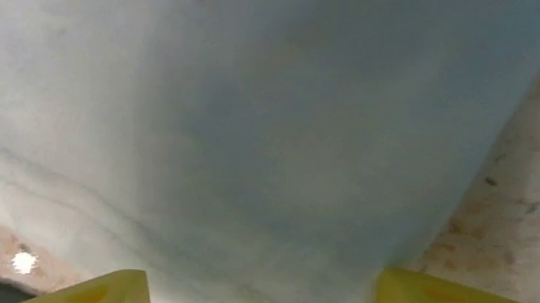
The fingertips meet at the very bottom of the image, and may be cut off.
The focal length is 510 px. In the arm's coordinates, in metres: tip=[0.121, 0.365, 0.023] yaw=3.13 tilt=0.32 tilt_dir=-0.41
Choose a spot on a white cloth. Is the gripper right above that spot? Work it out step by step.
White cloth: at (223, 37)
Spot straight below the gripper: (278, 260)
Gap right in the image ≈ -0.010 m
Gap up in the image ≈ 0.045 m
Image right, in the arm's axes = (cos(yaw), sin(yaw)) = (cos(3.13), sin(3.13)) = (-1.000, 0.012)
Image up, in the arm's axes = (-sin(yaw), cos(yaw)) = (-0.012, -1.000)
Move = gap right × image right + gap up × image up = -0.010 × (-1.000, 0.012) + 0.045 × (-0.012, -1.000) = (0.009, -0.045) m
New position = tip + move = (0.121, 0.365) + (0.009, -0.045) = (0.130, 0.320) m
Distance to move = √(0.009² + (-0.045)²) = 0.046 m
Lined up (within 0.02 m)? 0.046 ≥ 0.02, so no
